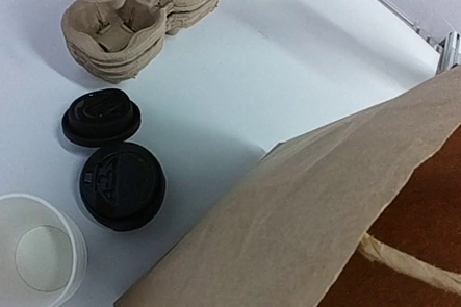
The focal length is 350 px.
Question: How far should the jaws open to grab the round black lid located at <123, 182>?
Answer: about 8.7 cm

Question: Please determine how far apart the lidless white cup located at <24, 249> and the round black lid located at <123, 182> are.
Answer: about 12.0 cm

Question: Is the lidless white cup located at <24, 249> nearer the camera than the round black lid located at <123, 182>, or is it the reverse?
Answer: the lidless white cup

